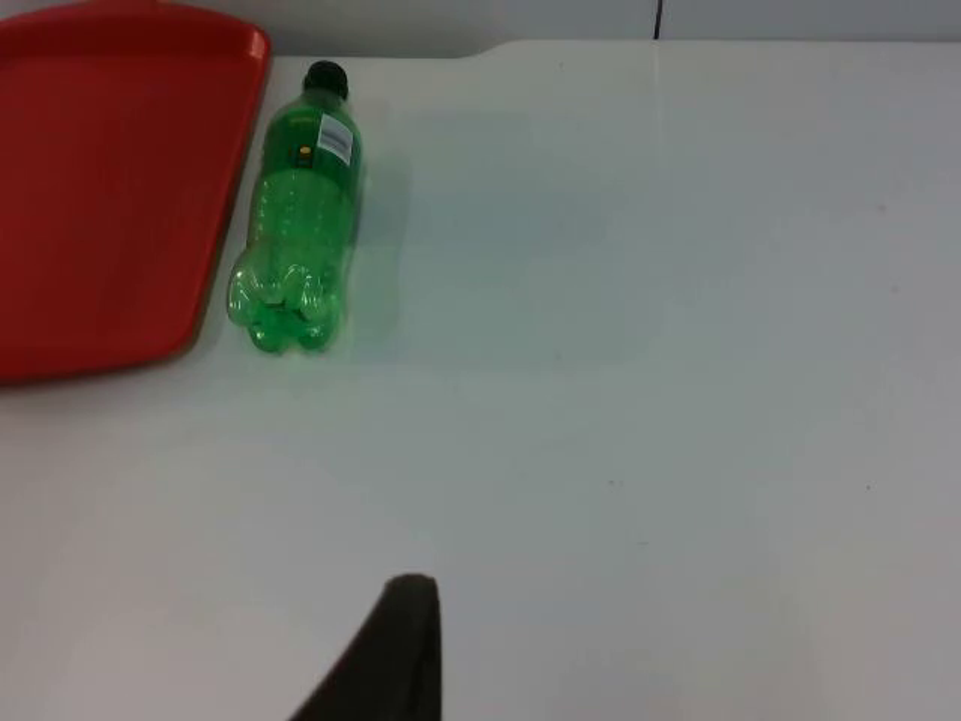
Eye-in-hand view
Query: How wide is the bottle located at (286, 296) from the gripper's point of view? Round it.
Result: 2 in
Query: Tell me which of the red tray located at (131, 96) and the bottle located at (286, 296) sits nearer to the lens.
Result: The bottle
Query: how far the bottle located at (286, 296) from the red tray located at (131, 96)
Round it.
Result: 12 in
